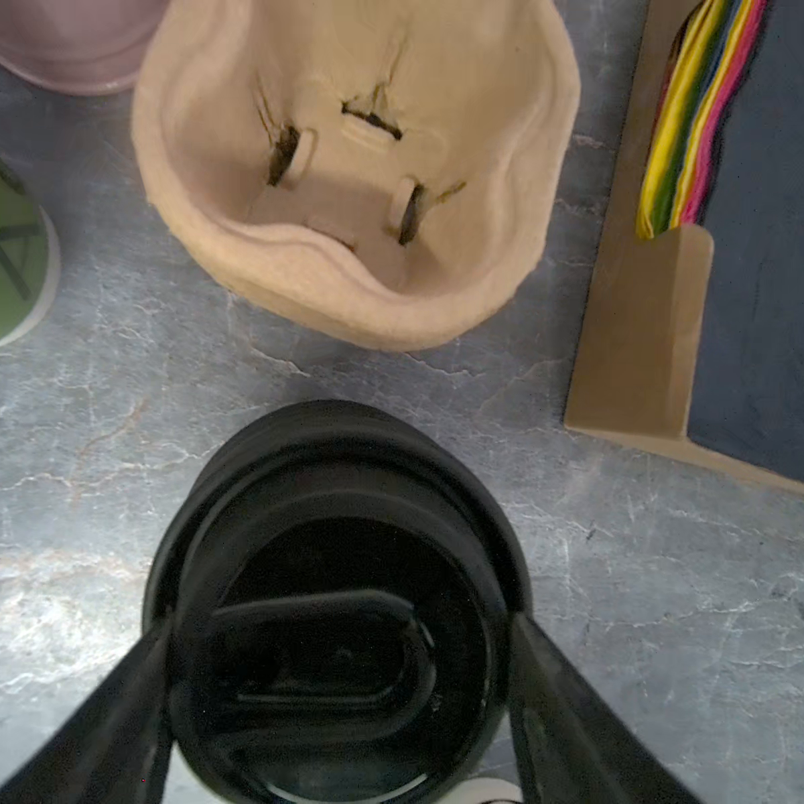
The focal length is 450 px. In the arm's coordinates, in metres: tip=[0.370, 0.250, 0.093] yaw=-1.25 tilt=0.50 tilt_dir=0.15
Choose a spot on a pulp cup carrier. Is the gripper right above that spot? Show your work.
Pulp cup carrier: at (358, 279)
Where the gripper would land: (336, 646)
Offset right in the picture ≈ 0.007 m
Offset up in the picture ≈ 0.076 m
Picture right, in the arm's axes = (cos(yaw), sin(yaw)) = (cos(-1.25), sin(-1.25)) = (0.315, -0.949)
Picture up, in the arm's axes = (-sin(yaw), cos(yaw)) = (0.949, 0.315)
Move = offset right × picture right + offset up × picture up = 0.007 × (0.315, -0.949) + 0.076 × (0.949, 0.315) = (0.074, 0.017) m
Target = tip + move = (0.370, 0.250) + (0.074, 0.017) = (0.444, 0.267) m
Length of the move = √(0.074² + 0.017²) = 0.076 m
Lined up (within 0.02 m)? 0.076 ≥ 0.02, so no
